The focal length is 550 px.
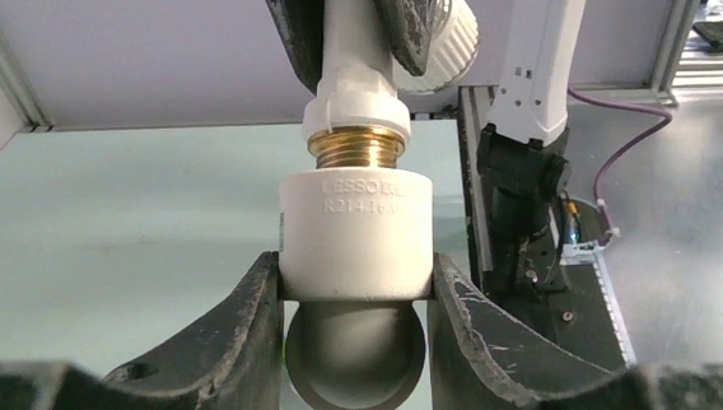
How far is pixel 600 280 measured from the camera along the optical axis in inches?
22.28

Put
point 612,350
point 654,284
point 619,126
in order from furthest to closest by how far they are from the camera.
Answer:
point 619,126 → point 654,284 → point 612,350

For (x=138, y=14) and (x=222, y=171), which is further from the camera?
(x=138, y=14)

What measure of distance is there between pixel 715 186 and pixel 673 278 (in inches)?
6.86

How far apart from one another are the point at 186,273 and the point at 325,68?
543 millimetres

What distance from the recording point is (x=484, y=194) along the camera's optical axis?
672 millimetres

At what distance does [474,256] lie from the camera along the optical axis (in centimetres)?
61.6

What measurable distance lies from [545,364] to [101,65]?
37.74 inches

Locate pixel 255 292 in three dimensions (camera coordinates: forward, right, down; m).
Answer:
(0.111, -0.021, 0.018)

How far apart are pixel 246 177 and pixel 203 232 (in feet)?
0.36

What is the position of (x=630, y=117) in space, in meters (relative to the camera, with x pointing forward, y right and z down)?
(0.775, 0.387, -0.125)

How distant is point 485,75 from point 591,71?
0.527 ft

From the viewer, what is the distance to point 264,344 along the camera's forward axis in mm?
94

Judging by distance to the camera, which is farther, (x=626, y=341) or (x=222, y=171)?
(x=222, y=171)

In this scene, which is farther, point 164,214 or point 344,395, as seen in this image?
point 164,214

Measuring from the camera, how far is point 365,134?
12.9cm

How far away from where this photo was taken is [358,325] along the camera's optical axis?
118mm

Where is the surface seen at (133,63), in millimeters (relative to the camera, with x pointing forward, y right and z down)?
(879, -366, -228)

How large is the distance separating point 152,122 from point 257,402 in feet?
3.12

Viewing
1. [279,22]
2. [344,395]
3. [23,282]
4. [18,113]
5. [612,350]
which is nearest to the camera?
[344,395]

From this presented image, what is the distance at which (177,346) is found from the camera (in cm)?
8.5

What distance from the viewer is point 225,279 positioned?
62.1cm

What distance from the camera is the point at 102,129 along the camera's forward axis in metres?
0.94
